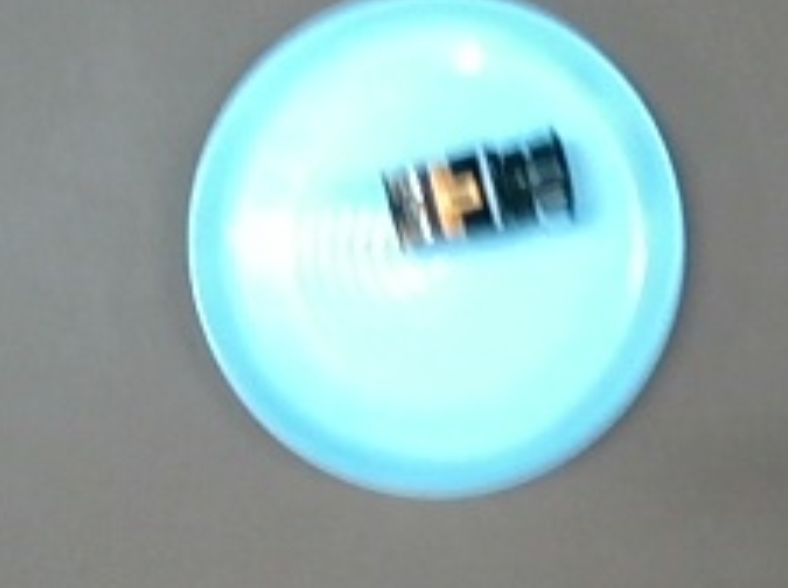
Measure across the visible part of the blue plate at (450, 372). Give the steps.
Real size ≈ 18.5 cm
Opposite edges: (190, 241), (681, 241)
Apparent size = 681 − 190 = 491 px
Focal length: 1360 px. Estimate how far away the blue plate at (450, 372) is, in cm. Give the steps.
Depth = focal length × real size / apparent size = 1360 × 18.5 / 491 = 51.2 cm
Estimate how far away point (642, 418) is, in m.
0.527
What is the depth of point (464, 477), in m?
0.521
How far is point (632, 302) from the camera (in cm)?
51.4
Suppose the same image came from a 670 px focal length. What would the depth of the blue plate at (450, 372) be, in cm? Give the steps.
Depth = focal length × real size / apparent size = 670 × 18.5 / 491 = 25.2 cm
